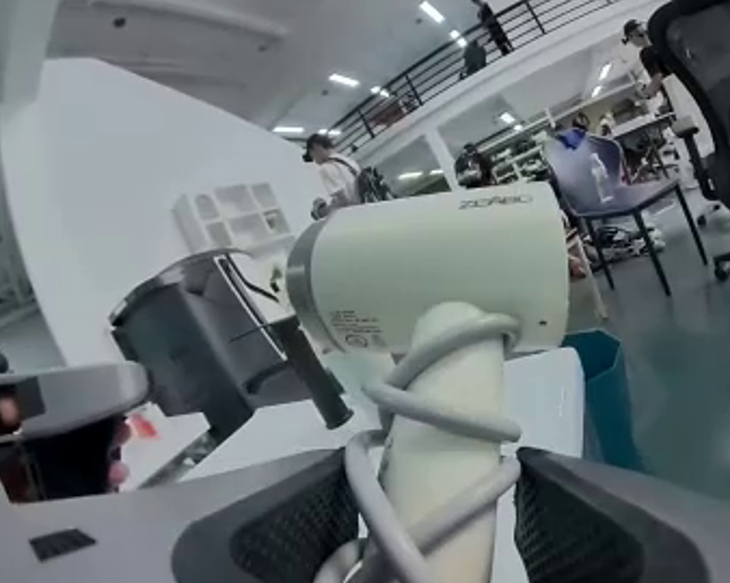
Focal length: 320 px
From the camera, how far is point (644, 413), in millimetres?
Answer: 619 mm
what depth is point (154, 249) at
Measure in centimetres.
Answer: 235.4 cm
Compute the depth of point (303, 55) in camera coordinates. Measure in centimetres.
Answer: 587.7 cm
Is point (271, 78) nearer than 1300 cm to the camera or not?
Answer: yes
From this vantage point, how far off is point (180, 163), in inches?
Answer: 107.3 in
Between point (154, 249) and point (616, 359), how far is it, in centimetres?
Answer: 282.1 cm
